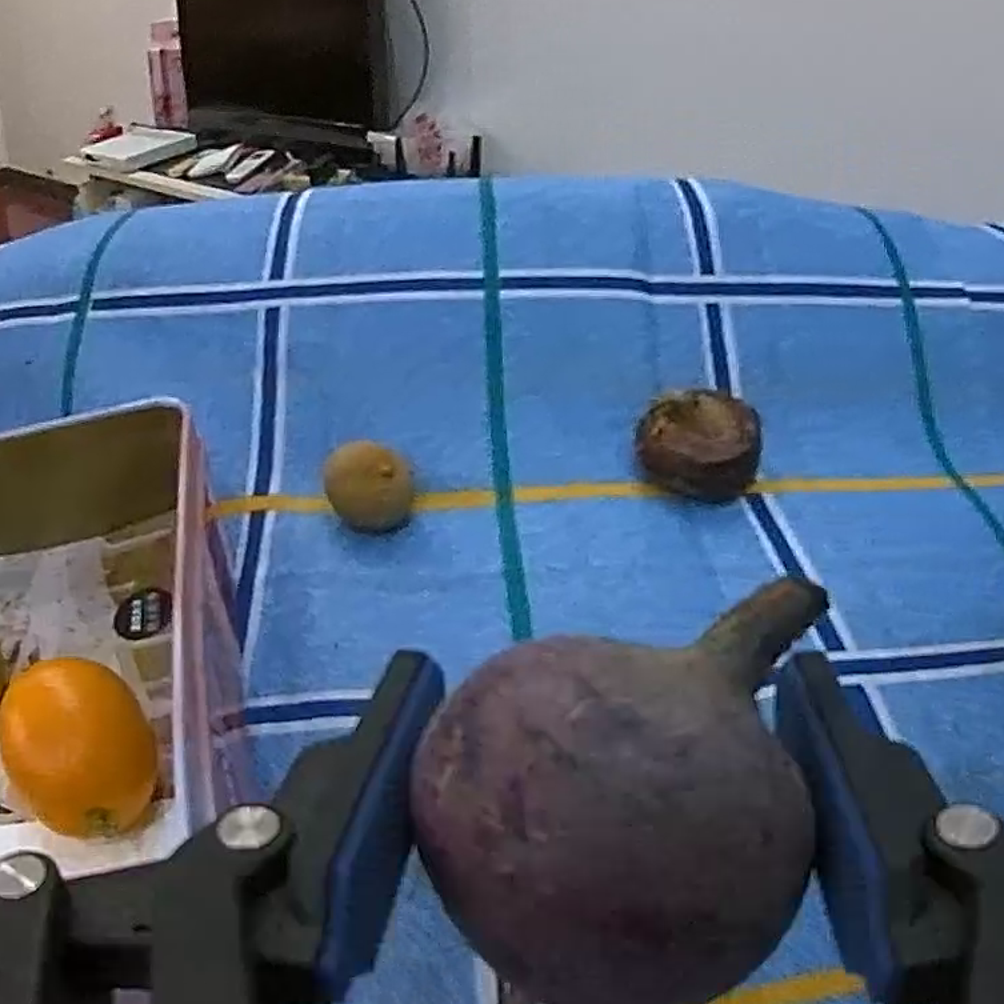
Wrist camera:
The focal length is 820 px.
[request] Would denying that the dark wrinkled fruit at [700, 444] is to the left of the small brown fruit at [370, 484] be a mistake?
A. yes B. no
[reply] B.
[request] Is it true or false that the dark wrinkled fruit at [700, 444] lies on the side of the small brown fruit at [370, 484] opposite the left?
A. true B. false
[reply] A.
